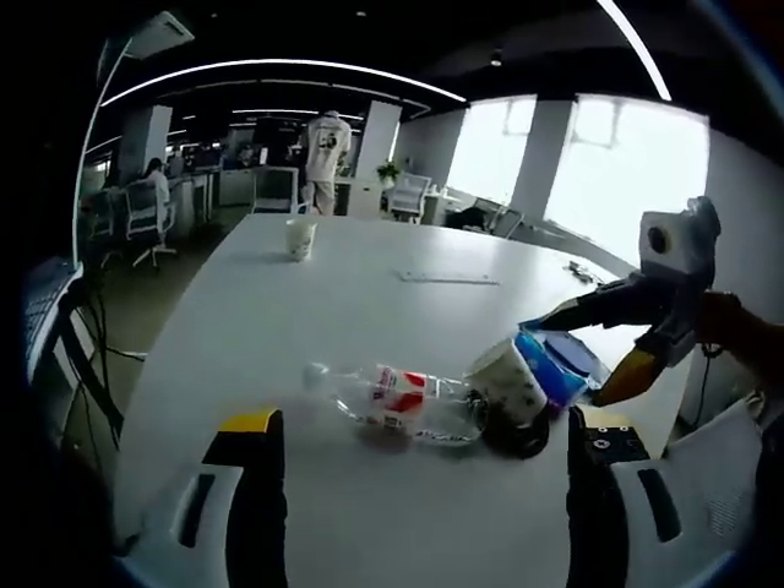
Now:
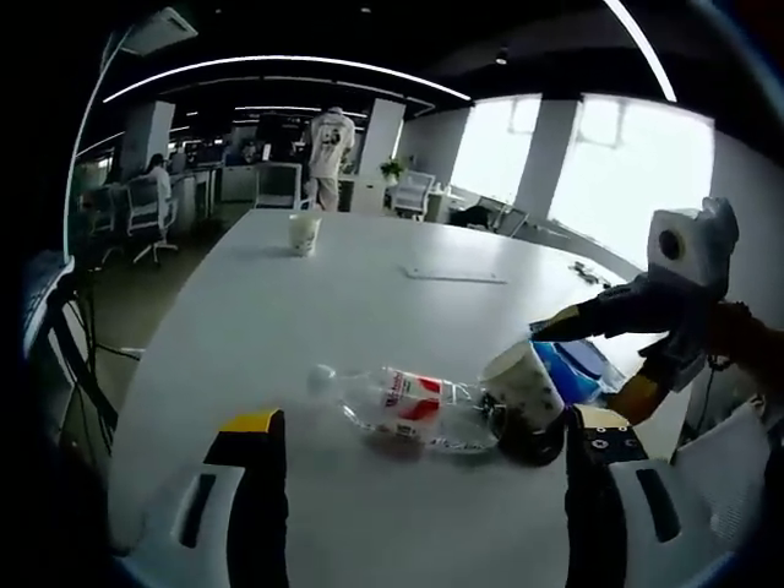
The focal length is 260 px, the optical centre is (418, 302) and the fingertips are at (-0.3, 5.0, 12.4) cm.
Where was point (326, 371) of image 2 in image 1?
[319, 368]
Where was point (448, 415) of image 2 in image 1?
[433, 408]
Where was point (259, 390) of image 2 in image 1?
[256, 388]
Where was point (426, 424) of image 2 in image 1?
[412, 416]
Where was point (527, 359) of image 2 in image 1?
[507, 357]
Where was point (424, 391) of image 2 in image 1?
[409, 385]
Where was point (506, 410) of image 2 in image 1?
[488, 404]
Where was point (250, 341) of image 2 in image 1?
[249, 342]
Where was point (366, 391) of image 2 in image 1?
[357, 386]
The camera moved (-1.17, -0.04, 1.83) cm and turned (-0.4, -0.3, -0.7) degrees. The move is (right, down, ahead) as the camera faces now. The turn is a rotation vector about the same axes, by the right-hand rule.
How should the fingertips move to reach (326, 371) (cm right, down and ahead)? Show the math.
In image 1: (319, 368)
Lens distortion: small
Without the rotation = (319, 368) rotated by (0.4, 0.3, 0.7) degrees = (320, 365)
Shift in x = 320 - 326 = -6 px, too small to triangulate
Depth by eye: about 21.2 cm
Right of the camera: about -8.0 cm
Down from the camera: about 6.0 cm
Offset = (right, down, depth) - fingertips = (-8.0, 6.0, 21.2) - (-0.3, 5.0, 12.4) = (-7.7, 1.0, 8.8) cm
Between the fingers? no
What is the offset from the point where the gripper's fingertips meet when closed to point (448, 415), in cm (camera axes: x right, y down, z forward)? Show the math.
In image 1: (433, 408)
Lens distortion: too large to triangulate
Depth by eye: about 20.2 cm
Right of the camera: about 2.6 cm
Down from the camera: about 9.5 cm
Offset = (right, down, depth) - fingertips = (2.6, 9.5, 20.2) - (-0.3, 5.0, 12.4) = (2.9, 4.5, 7.8) cm
Between the fingers? no
